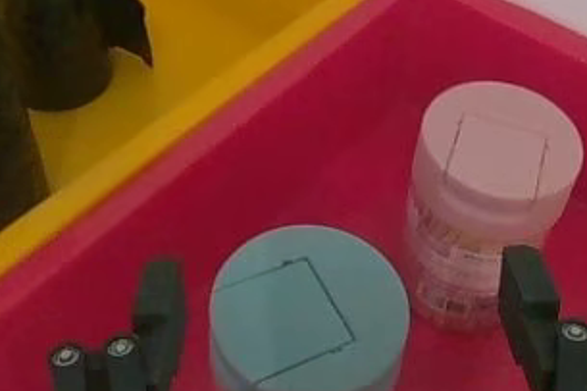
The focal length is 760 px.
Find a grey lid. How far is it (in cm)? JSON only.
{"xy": [310, 314], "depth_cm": 18.4}
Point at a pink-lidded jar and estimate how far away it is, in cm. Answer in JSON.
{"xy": [497, 155], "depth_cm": 22.5}
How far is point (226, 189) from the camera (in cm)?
25.8
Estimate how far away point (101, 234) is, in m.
0.214
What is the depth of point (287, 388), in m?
0.171
